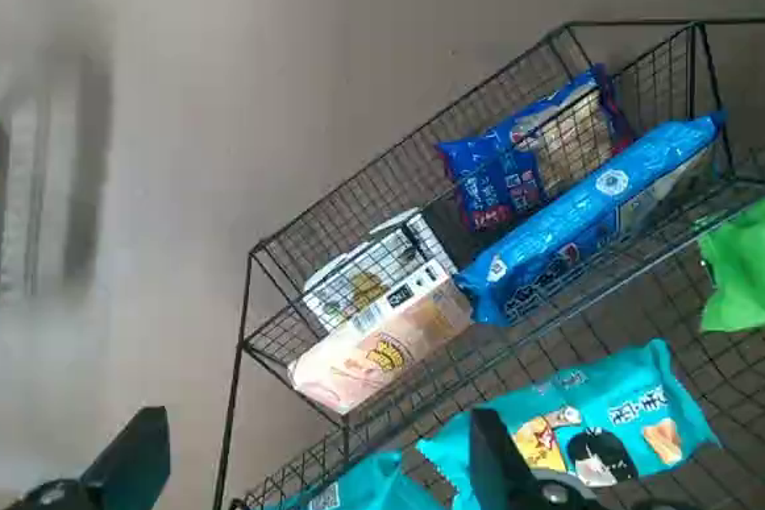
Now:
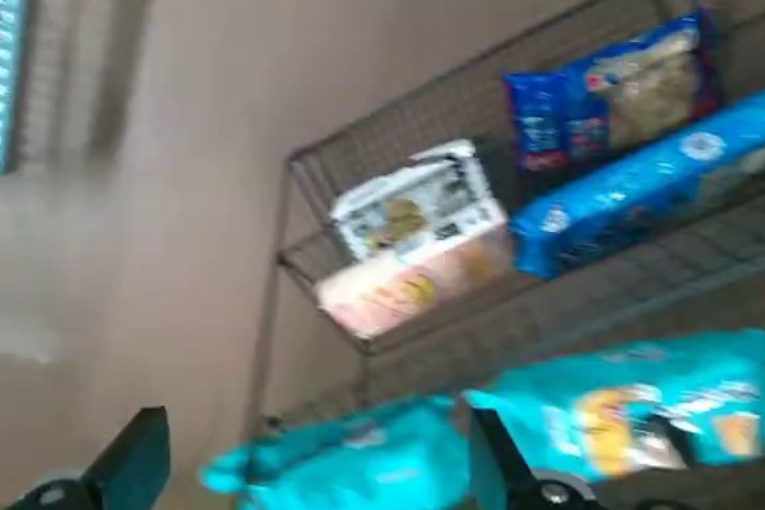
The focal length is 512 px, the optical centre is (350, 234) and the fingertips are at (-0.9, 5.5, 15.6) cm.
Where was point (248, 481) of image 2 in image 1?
out of view
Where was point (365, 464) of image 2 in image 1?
out of view
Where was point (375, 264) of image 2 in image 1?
[337, 336]
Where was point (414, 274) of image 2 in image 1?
[375, 341]
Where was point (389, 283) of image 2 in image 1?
[354, 354]
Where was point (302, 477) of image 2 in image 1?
out of view
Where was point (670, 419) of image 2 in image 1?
[600, 437]
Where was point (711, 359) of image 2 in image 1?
[623, 374]
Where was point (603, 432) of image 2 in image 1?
[538, 460]
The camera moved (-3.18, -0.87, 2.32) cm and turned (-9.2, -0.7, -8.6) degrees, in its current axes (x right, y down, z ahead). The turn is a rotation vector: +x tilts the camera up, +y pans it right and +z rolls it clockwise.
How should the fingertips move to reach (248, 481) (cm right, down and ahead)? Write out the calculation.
In image 1: out of view, so can't triangulate
Depth ≈ 22.7 cm
Right of the camera ≈ -4.6 cm
Down from the camera ≈ 11.1 cm
From the fingertips = (right, down, depth) - fingertips = (-4.6, 11.1, 22.7) - (-0.9, 5.5, 15.6) = (-3.7, 5.6, 7.1) cm
Would the fingertips close on that exact spot? no
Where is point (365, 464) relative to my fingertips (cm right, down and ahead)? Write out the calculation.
In image 1: out of view, so can't triangulate
Depth ≈ 22.5 cm
Right of the camera = (x - centre x) × depth / focal length = (365 - 350) × 22.5 / 512 = 0.7 cm
Down from the camera = (y - centre y) × depth / focal length = (464 - 234) × 22.5 / 512 = 10.1 cm
From the fingertips = (right, down, depth) - fingertips = (0.7, 10.1, 22.5) - (-0.9, 5.5, 15.6) = (1.6, 4.6, 6.9) cm
Would the fingertips close on that exact spot? no
